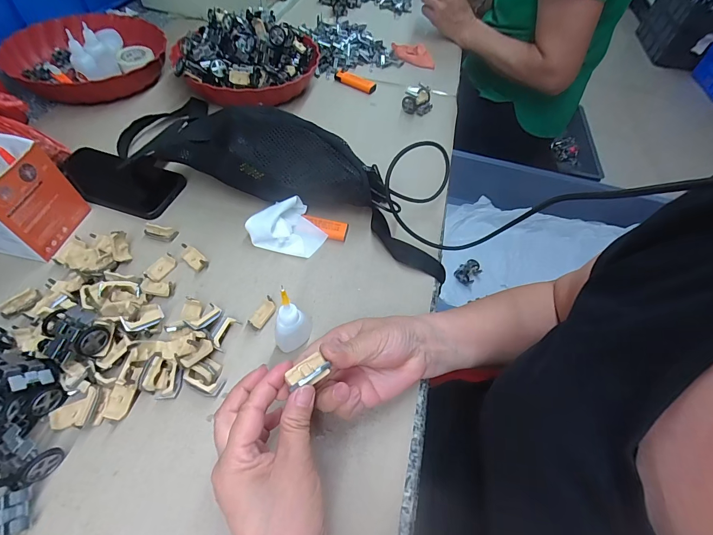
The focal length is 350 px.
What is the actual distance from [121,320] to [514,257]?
737 mm

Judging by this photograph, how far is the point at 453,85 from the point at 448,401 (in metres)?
0.572

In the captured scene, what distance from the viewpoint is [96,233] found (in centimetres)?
39.6

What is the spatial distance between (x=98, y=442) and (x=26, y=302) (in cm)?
17.3

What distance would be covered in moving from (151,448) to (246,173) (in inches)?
11.50

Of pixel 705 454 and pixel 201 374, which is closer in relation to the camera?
pixel 705 454

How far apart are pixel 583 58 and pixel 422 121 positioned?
387 mm

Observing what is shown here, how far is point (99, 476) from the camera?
278 mm

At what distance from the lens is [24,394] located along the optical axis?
27.2cm

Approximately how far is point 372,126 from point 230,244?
0.359m

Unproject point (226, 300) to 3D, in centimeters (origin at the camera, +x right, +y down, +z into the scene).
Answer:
(-14.2, 3.6, 37.4)

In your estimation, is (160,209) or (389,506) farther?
(160,209)

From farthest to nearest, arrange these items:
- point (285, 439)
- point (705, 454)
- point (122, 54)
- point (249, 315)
point (122, 54) → point (249, 315) → point (285, 439) → point (705, 454)

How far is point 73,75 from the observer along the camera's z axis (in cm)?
58.0

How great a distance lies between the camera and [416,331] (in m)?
0.312

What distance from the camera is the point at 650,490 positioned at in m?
0.159

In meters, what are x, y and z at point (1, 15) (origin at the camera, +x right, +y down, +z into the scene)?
(-0.617, -0.437, 0.585)

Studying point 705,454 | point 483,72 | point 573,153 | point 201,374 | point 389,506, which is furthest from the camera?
point 573,153

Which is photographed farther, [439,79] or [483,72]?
[483,72]

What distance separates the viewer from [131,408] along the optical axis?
30.3 cm

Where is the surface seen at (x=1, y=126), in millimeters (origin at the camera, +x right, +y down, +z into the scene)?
(-449, -179, 428)

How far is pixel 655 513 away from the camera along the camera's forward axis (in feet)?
0.508

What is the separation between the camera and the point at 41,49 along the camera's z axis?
0.611 metres
